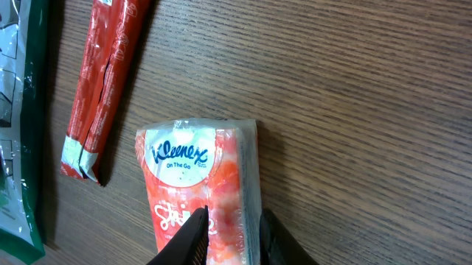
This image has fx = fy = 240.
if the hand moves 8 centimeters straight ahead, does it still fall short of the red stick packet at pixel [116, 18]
No.
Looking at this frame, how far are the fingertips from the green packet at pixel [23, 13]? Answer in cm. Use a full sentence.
The gap between the jaw tips and the green packet at pixel [23, 13] is about 16.5 centimeters.
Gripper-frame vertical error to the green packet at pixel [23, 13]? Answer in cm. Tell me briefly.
The gripper should go 7.6 centimeters up.
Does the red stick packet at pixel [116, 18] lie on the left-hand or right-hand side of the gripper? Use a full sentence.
The side of the gripper that the red stick packet at pixel [116, 18] is on is the left.
